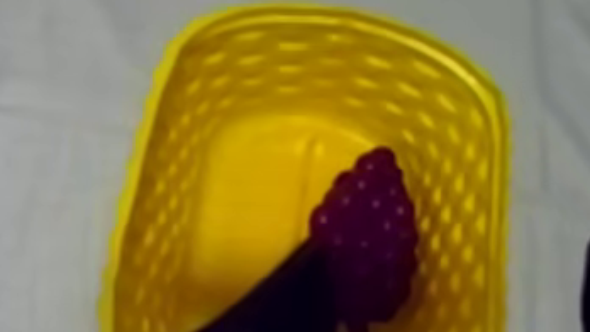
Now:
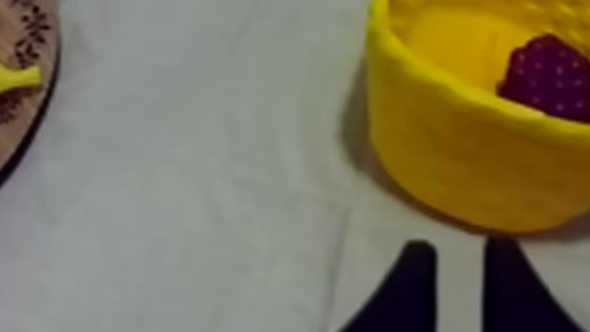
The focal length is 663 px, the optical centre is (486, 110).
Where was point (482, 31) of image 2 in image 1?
[297, 137]
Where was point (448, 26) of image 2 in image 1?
[255, 138]
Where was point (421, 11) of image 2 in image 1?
[215, 132]
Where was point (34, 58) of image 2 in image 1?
out of view
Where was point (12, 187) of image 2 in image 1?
out of view
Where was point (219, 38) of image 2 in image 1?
[10, 215]
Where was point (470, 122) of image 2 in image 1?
out of view
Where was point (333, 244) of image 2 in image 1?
out of view
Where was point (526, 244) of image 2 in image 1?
out of view
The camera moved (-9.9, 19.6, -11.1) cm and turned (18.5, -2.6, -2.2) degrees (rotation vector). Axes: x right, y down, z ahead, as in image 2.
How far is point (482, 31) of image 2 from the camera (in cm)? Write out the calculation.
Same point in image 1: (297, 137)
Lens distortion: too large to triangulate
Depth ~ 48.8 cm
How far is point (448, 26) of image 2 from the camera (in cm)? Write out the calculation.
Same point in image 1: (255, 138)
Lens distortion: too large to triangulate
Depth ~ 47.9 cm
